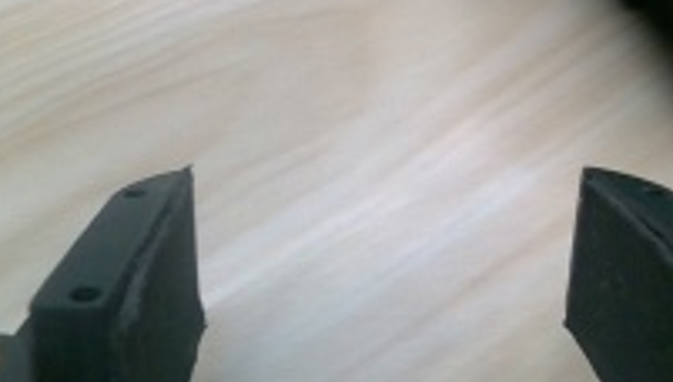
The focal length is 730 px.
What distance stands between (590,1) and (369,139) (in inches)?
2.69

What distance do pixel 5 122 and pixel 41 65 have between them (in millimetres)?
15

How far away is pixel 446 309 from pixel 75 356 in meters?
0.082

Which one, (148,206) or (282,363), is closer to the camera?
(148,206)

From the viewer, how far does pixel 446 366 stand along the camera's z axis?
0.131 metres

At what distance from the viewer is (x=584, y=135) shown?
0.158m

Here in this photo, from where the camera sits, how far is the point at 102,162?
0.471 ft

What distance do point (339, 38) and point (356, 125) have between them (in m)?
0.023

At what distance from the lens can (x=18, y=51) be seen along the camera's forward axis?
15.3 cm

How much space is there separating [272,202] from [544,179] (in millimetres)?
56

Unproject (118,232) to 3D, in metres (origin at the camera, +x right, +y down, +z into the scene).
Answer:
(-0.025, 0.005, 0.083)

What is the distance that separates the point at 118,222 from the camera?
0.085 m

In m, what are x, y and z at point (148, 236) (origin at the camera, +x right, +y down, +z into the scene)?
(-0.021, 0.005, 0.082)

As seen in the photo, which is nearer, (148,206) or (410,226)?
(148,206)

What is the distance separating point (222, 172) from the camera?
0.477 ft

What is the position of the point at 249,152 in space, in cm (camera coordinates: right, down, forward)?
(-1.8, -0.8, 14.8)

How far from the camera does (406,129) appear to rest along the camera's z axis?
154mm

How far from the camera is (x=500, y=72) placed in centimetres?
16.4

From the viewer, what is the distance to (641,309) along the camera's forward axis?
86 millimetres

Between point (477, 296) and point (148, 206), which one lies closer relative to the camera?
point (148, 206)

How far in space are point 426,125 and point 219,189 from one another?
46mm
